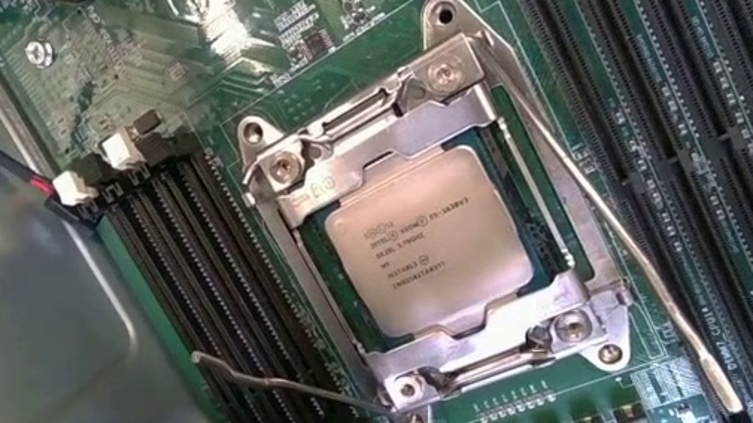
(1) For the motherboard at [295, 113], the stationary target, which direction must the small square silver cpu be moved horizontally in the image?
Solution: left
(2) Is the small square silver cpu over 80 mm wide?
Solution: no
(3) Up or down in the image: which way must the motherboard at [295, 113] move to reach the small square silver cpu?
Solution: down
